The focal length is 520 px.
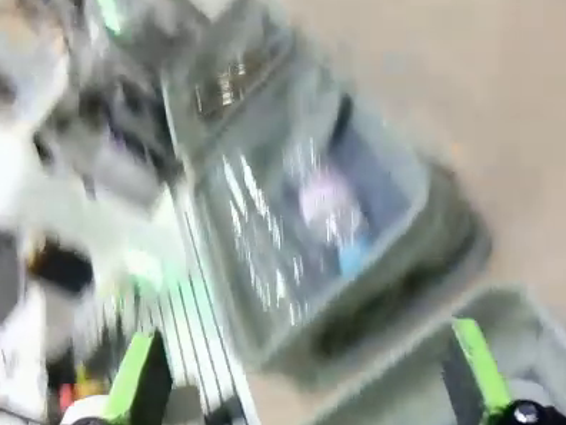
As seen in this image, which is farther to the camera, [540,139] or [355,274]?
[540,139]

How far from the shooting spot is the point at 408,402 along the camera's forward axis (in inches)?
14.80

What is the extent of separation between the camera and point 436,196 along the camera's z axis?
36.2cm

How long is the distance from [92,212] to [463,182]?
2.197 feet

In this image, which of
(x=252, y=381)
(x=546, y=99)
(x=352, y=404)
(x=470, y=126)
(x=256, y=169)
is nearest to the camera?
(x=352, y=404)

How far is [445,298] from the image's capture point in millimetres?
421

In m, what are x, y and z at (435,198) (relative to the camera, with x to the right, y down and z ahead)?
(0.109, -0.010, 0.362)

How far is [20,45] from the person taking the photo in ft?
8.635

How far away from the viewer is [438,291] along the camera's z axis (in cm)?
42.6

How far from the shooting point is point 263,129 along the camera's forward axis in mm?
601

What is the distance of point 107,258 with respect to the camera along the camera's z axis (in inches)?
37.09

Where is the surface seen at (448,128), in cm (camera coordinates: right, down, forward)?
(16.8, -8.6, 50.6)

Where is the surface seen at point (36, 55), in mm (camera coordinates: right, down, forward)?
(-1434, -902, 2686)

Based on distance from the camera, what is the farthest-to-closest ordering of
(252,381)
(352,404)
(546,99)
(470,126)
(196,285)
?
(196,285) > (252,381) > (470,126) > (546,99) > (352,404)

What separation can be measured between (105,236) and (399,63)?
61.5cm

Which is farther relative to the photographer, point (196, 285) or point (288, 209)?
point (196, 285)

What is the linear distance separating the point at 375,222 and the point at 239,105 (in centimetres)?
24.2

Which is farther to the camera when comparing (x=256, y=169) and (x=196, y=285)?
(x=196, y=285)

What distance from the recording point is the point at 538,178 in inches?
16.16

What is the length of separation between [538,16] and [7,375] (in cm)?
130.1

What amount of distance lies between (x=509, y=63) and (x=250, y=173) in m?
0.309

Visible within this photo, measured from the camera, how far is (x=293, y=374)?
0.439 metres

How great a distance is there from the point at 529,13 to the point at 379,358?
39.2 cm
